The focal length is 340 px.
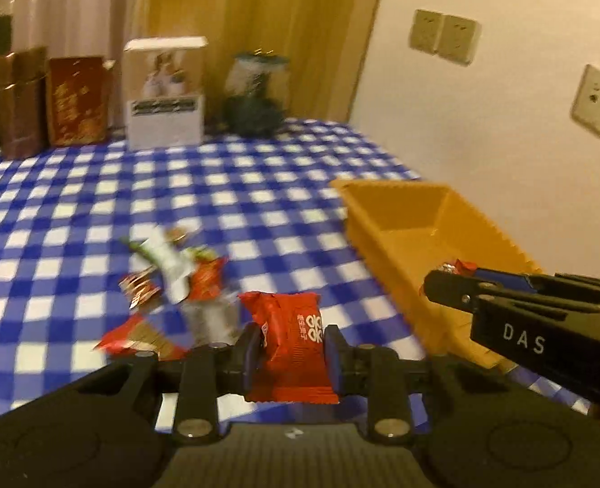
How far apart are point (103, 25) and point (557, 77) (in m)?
1.490

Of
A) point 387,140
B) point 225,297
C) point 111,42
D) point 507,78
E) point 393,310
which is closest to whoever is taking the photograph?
point 225,297

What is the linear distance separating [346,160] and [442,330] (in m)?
0.437

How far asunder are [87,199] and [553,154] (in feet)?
2.152

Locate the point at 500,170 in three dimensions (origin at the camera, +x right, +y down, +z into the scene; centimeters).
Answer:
(32.6, -12.0, 46.9)

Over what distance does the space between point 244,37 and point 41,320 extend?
616 mm

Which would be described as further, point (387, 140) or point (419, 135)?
point (387, 140)

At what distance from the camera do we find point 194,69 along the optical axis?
47.0cm

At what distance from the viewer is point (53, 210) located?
34.6 cm

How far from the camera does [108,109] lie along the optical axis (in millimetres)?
494

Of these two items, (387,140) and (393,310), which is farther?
(387,140)

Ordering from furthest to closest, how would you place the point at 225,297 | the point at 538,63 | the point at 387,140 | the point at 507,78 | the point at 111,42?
the point at 111,42 → the point at 387,140 → the point at 507,78 → the point at 538,63 → the point at 225,297

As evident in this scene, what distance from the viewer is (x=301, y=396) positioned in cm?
13.3

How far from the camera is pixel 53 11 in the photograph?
837 mm

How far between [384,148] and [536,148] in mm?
364

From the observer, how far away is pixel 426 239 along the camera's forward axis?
45.1 centimetres

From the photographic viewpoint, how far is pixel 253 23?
0.575 meters

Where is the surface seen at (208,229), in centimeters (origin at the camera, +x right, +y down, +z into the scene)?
(-10.6, -1.7, 38.0)

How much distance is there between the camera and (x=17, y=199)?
0.345 meters

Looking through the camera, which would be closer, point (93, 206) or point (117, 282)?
point (117, 282)

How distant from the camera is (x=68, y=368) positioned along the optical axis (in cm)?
20.6

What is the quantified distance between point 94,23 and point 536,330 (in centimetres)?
157.0

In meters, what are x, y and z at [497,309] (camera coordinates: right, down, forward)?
(0.076, 0.025, 0.112)
